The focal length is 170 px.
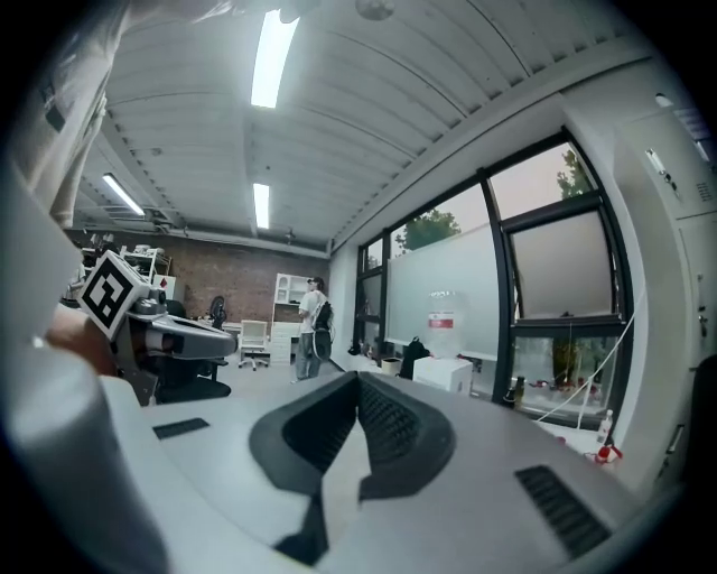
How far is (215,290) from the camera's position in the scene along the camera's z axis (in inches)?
119.96

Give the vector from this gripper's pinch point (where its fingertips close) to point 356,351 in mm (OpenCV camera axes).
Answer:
(-64, 1136, 2928)

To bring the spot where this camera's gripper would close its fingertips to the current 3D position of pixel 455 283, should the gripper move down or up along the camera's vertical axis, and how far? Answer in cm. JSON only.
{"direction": "up", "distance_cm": 10.3}

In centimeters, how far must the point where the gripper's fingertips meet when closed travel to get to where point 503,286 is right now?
152.1

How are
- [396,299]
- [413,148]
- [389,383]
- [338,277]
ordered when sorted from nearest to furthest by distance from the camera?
[389,383] → [413,148] → [396,299] → [338,277]

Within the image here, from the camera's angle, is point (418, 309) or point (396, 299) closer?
point (418, 309)

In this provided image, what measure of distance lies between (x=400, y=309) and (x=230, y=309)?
11.583 feet

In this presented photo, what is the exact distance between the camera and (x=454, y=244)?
1674 mm

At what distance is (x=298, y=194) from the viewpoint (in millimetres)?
2391

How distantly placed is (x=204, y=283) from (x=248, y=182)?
2614 millimetres

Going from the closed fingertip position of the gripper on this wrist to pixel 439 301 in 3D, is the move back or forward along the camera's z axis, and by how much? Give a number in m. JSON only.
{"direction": "forward", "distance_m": 0.933}

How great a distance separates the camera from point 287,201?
2542 mm

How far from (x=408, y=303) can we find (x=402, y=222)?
4.141ft

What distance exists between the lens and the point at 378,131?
1362 mm

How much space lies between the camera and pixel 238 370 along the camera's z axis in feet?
7.799

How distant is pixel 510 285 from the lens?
3.546 feet

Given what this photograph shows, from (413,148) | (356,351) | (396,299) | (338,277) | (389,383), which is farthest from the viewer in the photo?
(338,277)

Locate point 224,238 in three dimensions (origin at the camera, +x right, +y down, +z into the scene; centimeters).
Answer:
(-293.8, -107.3, 299.2)

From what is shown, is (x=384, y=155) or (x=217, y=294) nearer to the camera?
(x=384, y=155)

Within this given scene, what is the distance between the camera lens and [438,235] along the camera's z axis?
1907 mm

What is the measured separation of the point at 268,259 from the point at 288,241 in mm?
647

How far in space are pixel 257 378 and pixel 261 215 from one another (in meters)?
2.568

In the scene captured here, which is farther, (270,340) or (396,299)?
(270,340)

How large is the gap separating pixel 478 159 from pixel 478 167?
96 mm

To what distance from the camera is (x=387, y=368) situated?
1935mm

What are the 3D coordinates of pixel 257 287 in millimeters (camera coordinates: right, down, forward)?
(-2366, -6, 3508)

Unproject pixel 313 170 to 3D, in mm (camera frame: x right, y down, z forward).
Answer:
(-623, -1536, 1916)
